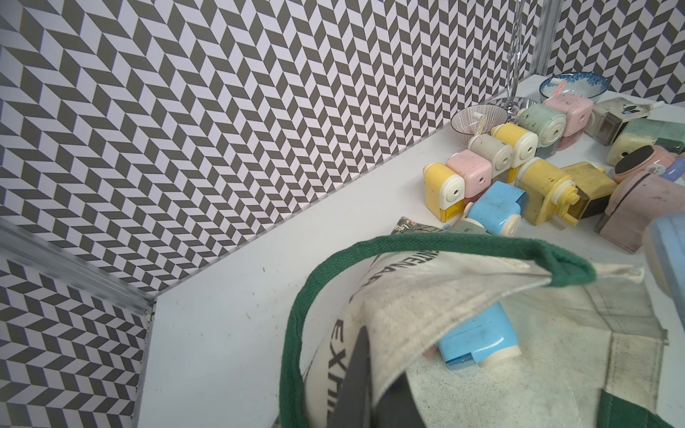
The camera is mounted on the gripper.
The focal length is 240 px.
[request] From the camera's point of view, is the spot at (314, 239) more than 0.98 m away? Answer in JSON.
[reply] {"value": false}
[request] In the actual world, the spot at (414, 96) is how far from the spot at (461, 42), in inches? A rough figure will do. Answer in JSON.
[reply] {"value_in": 6}
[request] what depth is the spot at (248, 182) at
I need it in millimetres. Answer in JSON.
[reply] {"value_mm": 549}
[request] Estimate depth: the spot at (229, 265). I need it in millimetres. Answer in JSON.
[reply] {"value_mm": 553}
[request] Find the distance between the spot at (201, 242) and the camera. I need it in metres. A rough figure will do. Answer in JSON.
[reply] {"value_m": 0.57}
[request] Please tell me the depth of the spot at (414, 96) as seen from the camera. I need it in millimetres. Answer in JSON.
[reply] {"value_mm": 631}
